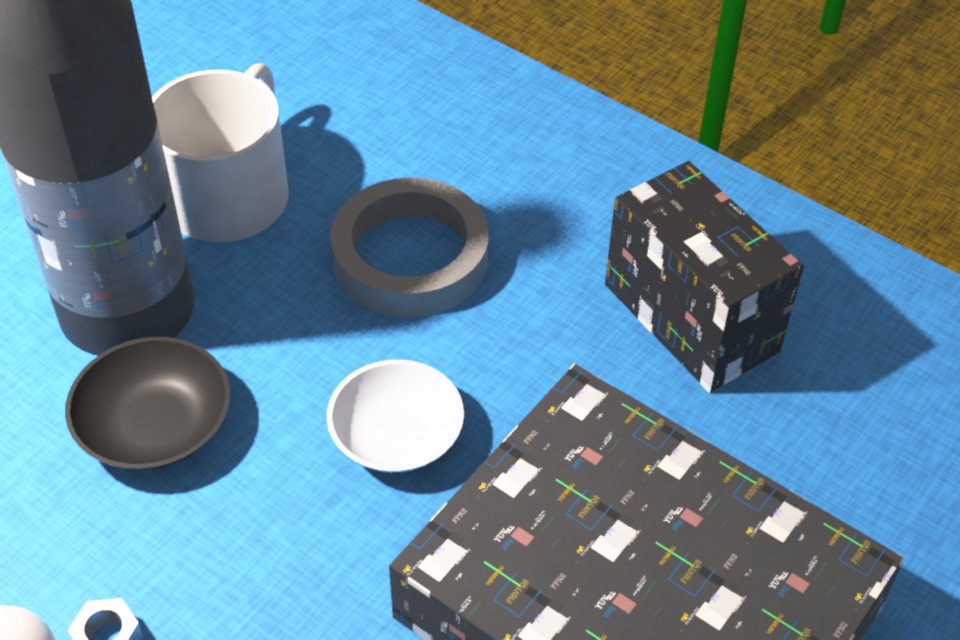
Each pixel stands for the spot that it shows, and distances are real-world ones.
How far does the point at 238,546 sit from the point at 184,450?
0.234 ft

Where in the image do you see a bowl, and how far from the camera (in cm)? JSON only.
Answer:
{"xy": [147, 403], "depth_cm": 88.8}

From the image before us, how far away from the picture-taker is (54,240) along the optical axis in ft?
2.743

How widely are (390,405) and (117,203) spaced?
20.3 cm

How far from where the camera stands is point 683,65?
2.073 metres

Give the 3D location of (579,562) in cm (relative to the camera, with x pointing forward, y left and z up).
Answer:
(75.9, -5.2, -12.7)

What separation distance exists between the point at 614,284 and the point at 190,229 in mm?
286

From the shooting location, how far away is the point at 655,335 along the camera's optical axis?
3.047 ft

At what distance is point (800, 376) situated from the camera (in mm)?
912

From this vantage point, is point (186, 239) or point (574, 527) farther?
point (186, 239)

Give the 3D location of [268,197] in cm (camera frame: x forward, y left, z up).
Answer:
(97.1, 14.1, 8.2)

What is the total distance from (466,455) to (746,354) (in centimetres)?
18.4

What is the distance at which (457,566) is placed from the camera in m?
0.757

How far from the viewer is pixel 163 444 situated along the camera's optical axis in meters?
0.869

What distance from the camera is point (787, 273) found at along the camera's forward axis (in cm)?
85.5

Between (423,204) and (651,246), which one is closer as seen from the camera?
(651,246)

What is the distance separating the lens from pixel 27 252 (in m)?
0.971

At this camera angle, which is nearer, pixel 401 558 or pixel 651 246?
pixel 401 558
